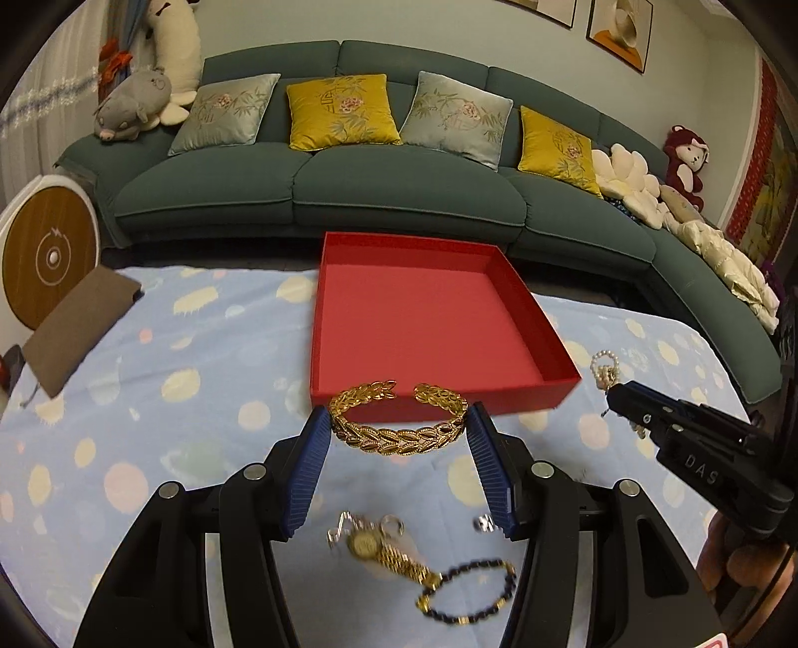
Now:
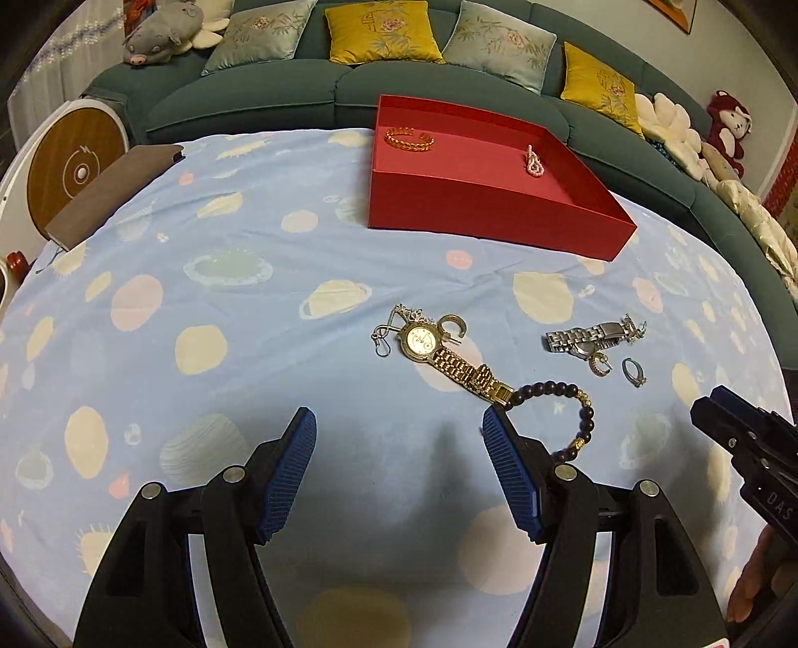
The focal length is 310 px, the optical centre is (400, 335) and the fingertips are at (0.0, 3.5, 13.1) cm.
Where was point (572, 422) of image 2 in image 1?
[496, 587]
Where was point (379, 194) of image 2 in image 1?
[319, 404]
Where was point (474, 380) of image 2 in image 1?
[410, 572]
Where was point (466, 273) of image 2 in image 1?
[404, 471]
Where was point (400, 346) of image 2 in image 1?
[349, 548]
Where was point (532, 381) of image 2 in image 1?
[460, 562]
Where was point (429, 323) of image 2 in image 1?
[371, 528]
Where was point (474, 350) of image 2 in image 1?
[410, 544]
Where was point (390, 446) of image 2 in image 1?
[348, 621]
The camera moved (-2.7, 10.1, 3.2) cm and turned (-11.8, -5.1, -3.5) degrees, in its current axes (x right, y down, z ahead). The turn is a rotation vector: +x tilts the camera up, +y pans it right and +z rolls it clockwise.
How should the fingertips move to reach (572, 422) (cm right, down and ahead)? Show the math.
Same point in image 1: (496, 587)
Lens distortion: too large to triangulate
Depth ≈ 15.8 cm
Right of the camera ≈ 10.2 cm
Down from the camera ≈ 5.2 cm
Offset = (right, down, depth) - fingertips = (10.2, 5.2, 15.8) - (0.0, 3.5, 13.1) = (10.2, 1.7, 2.7) cm
Would closing now pinch that exact spot? no
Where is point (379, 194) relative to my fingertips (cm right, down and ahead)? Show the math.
Same point in image 1: (319, 404)
Lens distortion: too large to triangulate
Depth ≈ 19.9 cm
Right of the camera ≈ -1.5 cm
Down from the camera ≈ -9.7 cm
Offset = (right, down, depth) - fingertips = (-1.5, -9.7, 19.9) - (0.0, 3.5, 13.1) = (-1.5, -13.2, 6.8) cm
Would closing now pinch that exact spot? no
